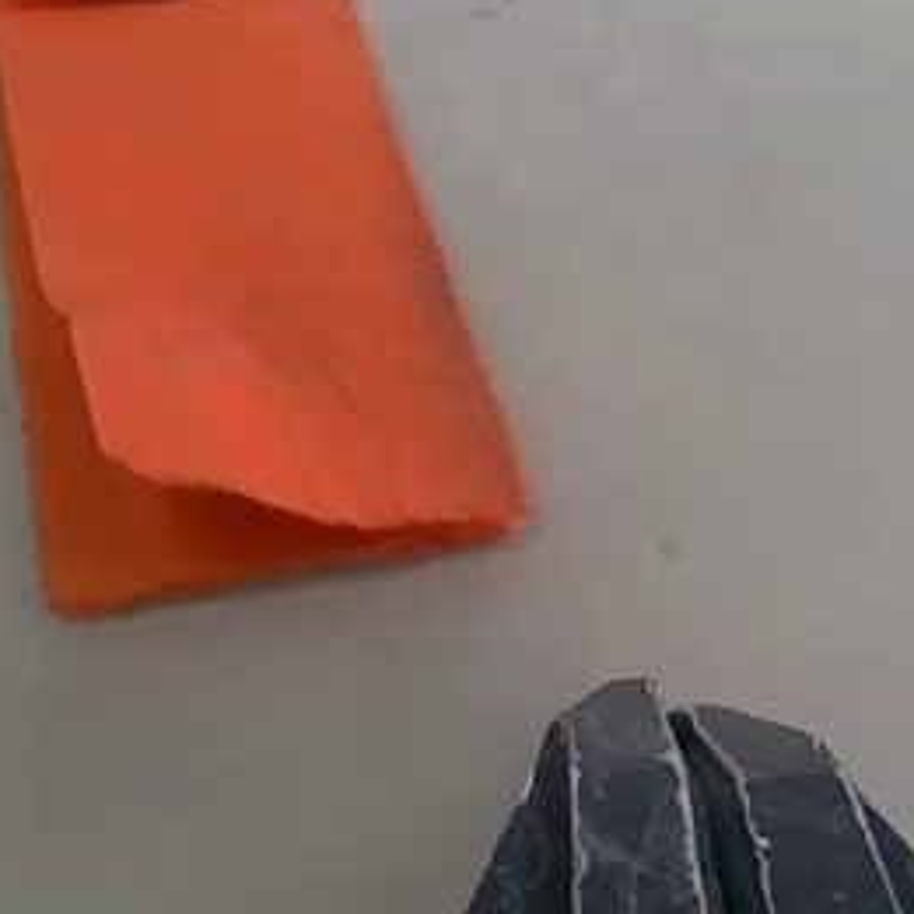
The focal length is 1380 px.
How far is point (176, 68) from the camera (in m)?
0.15
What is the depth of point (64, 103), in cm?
14.4
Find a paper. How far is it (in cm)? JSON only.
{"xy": [257, 397], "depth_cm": 12.2}
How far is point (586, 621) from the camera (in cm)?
11.8
